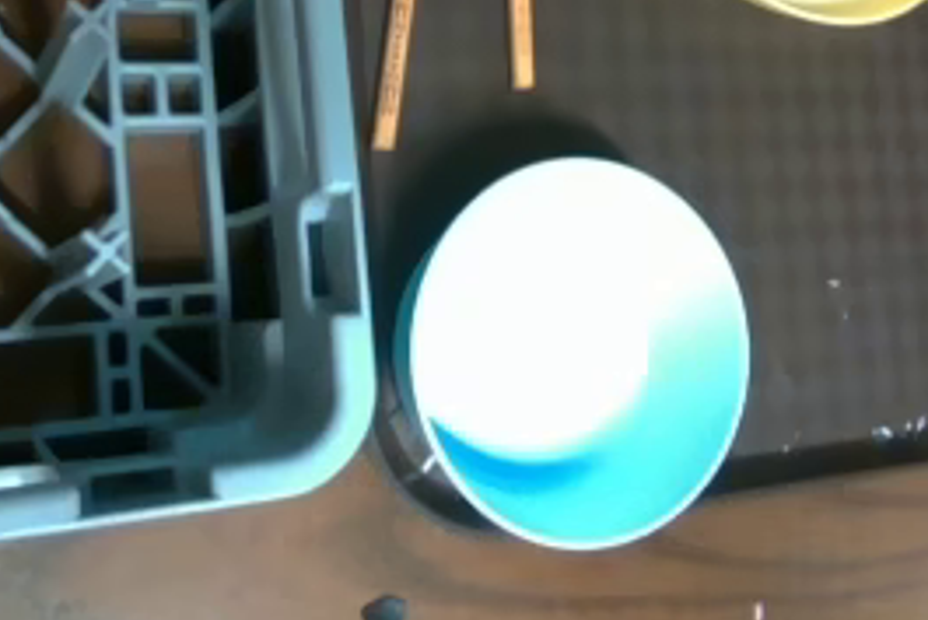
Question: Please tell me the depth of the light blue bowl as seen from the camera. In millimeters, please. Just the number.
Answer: 398

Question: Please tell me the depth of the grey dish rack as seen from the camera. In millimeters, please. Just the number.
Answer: 327

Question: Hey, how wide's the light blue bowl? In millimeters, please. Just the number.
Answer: 112

